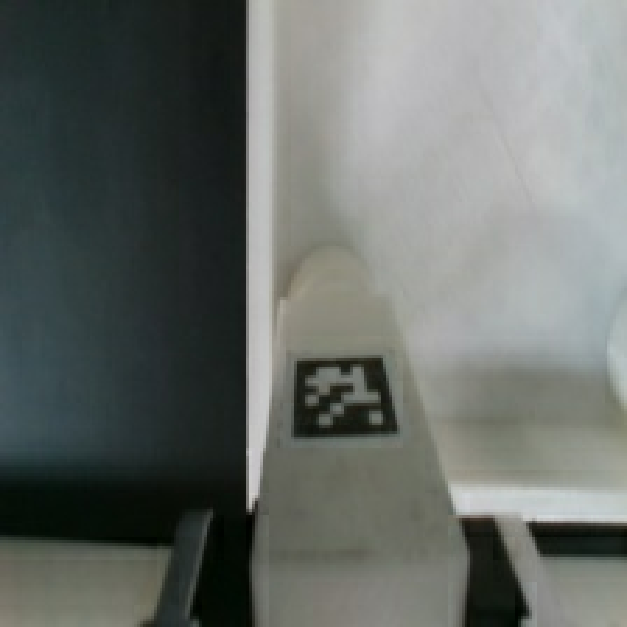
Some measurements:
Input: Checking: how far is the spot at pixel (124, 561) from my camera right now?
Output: 0.164 m
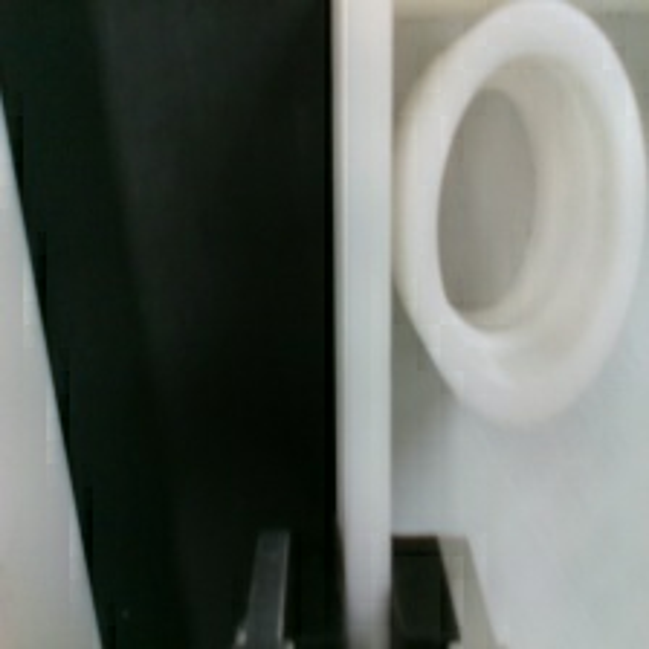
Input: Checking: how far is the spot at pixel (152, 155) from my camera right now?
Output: 0.090 m
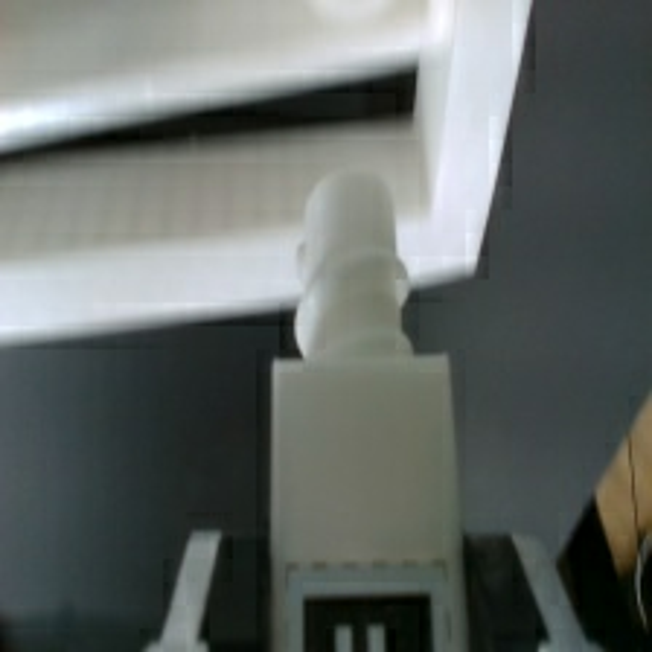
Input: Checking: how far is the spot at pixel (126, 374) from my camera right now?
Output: 0.225 m
